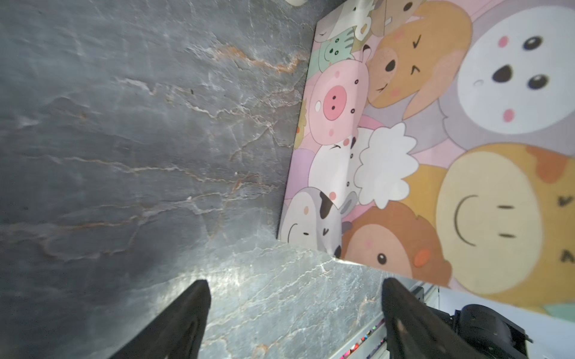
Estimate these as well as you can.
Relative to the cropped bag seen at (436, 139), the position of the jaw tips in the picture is lower.
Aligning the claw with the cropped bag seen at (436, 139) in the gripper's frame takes 72 millimetres right and 58 millimetres up.
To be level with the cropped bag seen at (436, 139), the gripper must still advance 35 millimetres.
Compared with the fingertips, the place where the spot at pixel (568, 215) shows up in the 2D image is higher.
